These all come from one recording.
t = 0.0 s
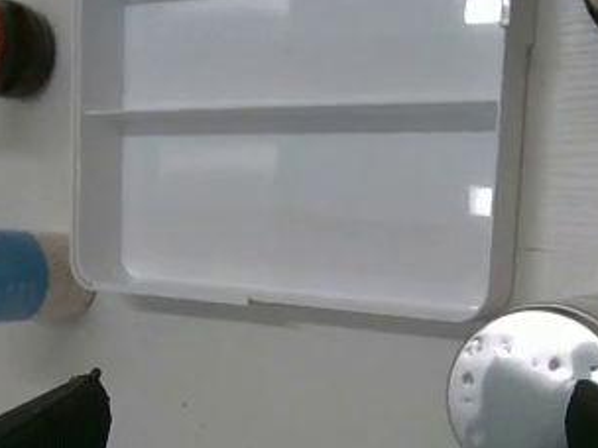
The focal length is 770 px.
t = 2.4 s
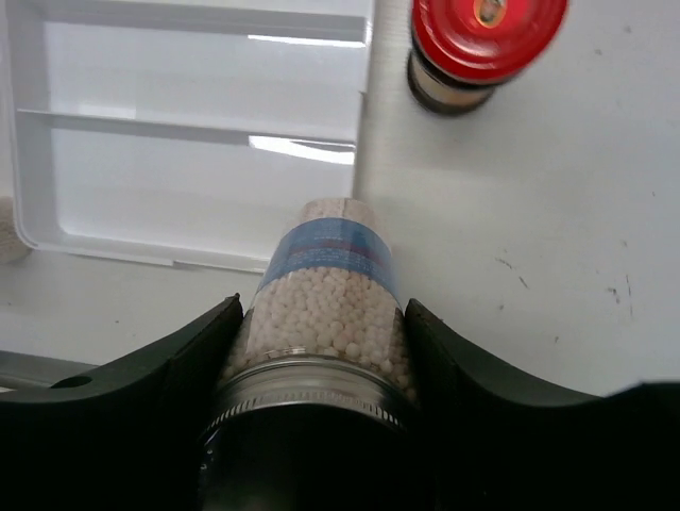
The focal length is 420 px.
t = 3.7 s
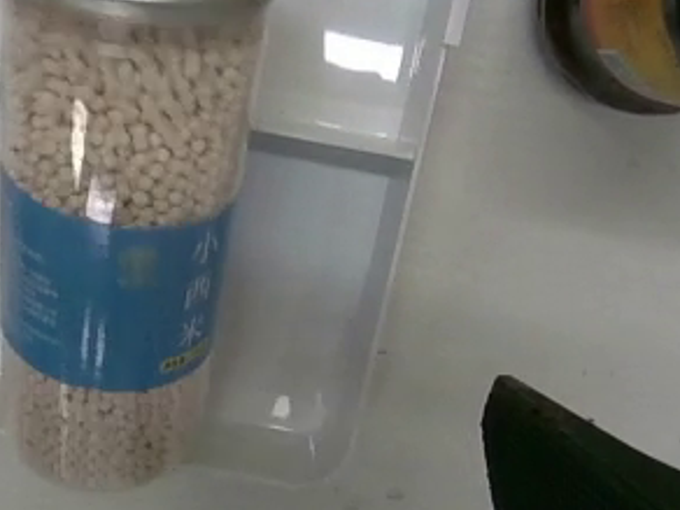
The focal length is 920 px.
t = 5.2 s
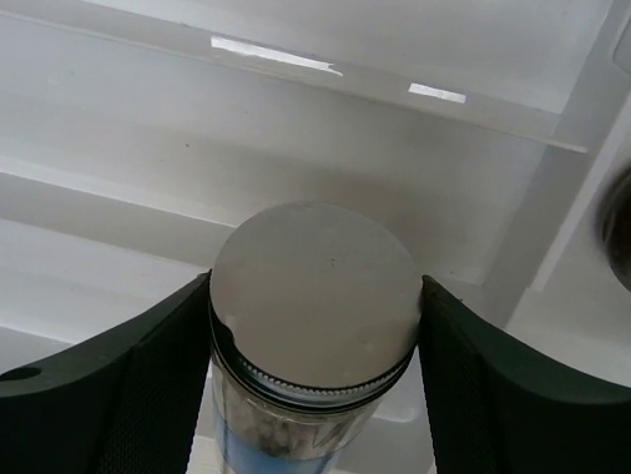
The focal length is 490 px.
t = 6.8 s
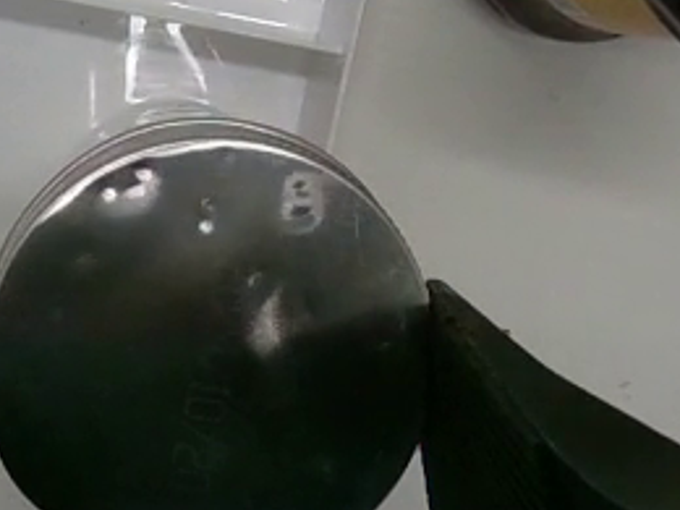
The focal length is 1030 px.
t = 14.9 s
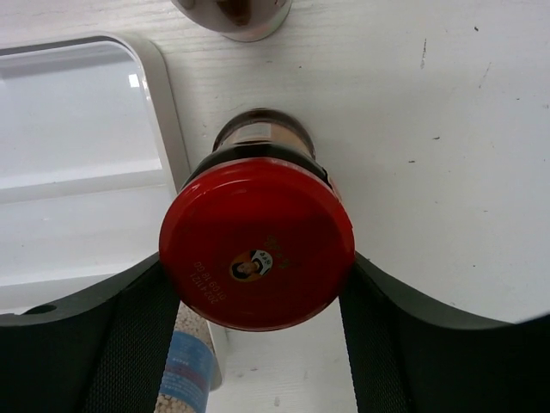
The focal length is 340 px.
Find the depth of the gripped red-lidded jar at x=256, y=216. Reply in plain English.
0.104 m.

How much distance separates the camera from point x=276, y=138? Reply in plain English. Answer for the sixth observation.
0.154 m or so.

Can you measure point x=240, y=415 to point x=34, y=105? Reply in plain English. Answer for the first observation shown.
It's about 0.271 m.

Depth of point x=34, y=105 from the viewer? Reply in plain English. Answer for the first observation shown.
That's 0.571 m.

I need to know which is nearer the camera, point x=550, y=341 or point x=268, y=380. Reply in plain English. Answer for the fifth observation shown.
It's point x=268, y=380.

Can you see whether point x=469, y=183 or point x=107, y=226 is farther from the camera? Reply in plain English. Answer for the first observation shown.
Probably point x=107, y=226.

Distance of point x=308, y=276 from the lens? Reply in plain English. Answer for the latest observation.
I'd estimate 0.115 m.

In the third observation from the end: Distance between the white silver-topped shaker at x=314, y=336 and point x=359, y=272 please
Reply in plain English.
Best guess: 0.022 m.

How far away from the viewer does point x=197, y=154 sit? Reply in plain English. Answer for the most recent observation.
Its depth is about 0.233 m.

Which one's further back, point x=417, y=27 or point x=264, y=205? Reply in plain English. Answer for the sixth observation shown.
The more distant is point x=417, y=27.

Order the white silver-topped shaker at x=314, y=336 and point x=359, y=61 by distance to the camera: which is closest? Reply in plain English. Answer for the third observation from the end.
The white silver-topped shaker at x=314, y=336, by the look of it.

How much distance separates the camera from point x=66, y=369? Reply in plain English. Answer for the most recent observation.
Depth: 0.064 m.

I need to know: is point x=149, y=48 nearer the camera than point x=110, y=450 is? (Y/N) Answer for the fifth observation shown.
N.

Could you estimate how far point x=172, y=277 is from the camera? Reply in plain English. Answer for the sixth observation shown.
Estimated at 0.115 m.

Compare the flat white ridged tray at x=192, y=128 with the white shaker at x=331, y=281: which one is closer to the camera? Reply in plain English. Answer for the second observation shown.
the white shaker

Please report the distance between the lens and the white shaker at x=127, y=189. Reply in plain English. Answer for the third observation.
Looks like 0.196 m.

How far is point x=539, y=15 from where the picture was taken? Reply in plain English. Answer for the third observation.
The depth is 0.283 m.

